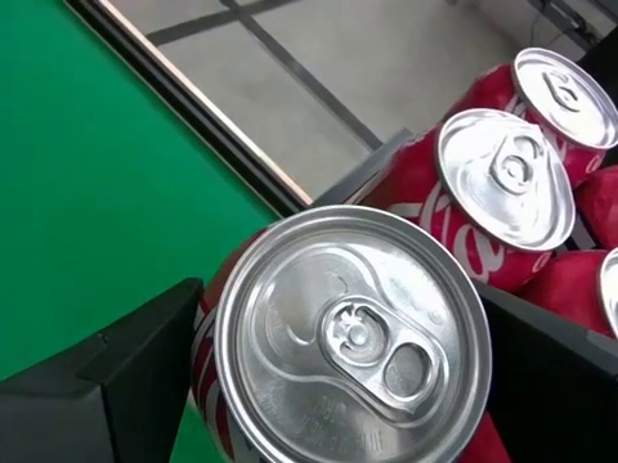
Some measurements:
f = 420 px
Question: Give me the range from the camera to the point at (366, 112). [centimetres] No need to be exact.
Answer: Close to 185 centimetres.

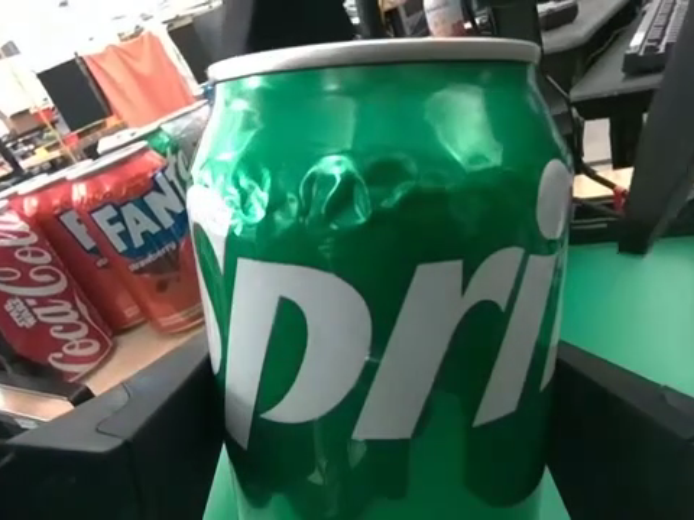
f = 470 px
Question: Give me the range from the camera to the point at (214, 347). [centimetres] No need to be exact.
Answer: Close to 8 centimetres.

